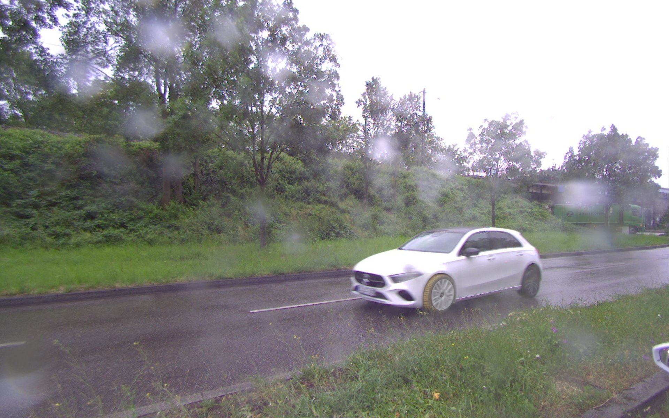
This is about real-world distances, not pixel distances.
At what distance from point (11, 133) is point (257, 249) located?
16.2 metres

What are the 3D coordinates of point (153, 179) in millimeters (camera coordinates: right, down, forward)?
(-10060, -1685, 18766)

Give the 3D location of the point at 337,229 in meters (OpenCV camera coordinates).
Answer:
(0.00, 0.90, 17.81)

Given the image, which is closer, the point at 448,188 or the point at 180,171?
the point at 180,171

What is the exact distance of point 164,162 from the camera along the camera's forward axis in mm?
17233

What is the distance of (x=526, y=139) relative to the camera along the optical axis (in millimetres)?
19966

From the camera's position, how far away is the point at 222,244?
13750 mm

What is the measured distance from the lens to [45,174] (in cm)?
1641

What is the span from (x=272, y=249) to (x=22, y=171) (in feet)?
41.9

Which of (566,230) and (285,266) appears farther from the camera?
(566,230)

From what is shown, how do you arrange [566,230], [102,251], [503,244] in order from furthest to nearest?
[566,230] → [102,251] → [503,244]

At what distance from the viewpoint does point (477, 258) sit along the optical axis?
250 inches

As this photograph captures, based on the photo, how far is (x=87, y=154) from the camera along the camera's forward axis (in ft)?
59.9

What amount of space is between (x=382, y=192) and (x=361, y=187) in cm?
314

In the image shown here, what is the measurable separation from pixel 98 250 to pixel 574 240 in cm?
2290

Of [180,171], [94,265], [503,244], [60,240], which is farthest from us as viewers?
[180,171]

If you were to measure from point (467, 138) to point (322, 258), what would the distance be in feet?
46.7

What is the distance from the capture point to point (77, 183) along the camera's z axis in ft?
54.1

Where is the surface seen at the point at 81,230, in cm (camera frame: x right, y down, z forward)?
(-968, 69, 1300)

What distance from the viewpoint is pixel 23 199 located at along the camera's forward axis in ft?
46.2

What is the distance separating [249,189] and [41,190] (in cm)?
934

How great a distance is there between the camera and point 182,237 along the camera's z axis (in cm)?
1443

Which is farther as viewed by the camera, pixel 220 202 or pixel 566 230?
pixel 566 230
